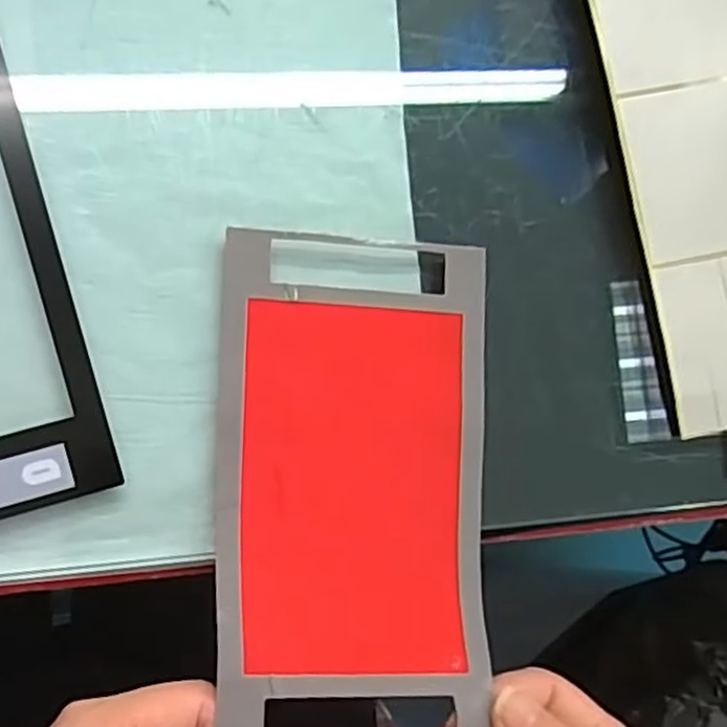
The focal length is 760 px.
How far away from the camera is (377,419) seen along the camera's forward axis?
0.948ft

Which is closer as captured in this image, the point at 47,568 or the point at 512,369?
the point at 47,568

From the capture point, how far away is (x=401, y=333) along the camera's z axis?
0.978 feet

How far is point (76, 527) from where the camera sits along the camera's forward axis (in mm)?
250

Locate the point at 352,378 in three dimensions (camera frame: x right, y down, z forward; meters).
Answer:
(-0.007, 0.008, 0.289)

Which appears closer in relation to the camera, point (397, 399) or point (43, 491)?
point (43, 491)

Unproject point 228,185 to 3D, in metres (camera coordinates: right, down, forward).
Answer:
(-0.053, -0.064, 0.286)

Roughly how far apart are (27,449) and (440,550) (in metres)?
0.154

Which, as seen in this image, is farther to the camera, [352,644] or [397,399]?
[397,399]

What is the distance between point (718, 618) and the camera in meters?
0.554

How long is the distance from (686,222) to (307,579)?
0.684 ft

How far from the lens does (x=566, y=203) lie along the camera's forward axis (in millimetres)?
326

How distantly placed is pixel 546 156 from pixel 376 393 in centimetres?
11.7

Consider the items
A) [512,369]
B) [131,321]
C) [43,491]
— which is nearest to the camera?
[43,491]

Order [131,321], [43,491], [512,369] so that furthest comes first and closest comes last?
[512,369] → [131,321] → [43,491]

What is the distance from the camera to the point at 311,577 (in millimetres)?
265

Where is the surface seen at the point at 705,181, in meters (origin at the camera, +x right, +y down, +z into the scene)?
(0.131, -0.069, 0.346)

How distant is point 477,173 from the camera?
1.039 ft

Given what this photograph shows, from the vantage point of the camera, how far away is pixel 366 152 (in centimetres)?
31.0

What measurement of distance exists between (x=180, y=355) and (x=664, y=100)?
0.219 meters

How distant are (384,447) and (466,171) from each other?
112 mm

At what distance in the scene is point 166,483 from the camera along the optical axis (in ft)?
0.862

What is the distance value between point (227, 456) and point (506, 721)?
13.3 cm
